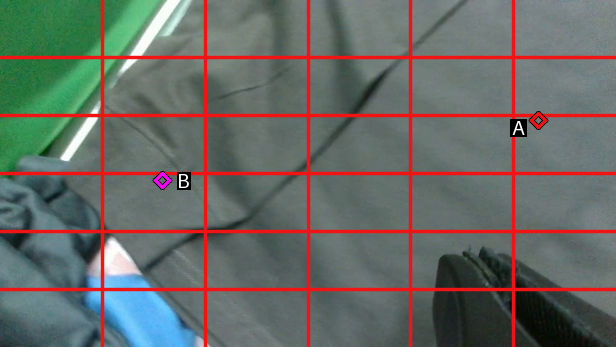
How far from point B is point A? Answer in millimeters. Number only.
222
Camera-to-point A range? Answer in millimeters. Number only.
240
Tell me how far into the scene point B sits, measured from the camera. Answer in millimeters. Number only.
272
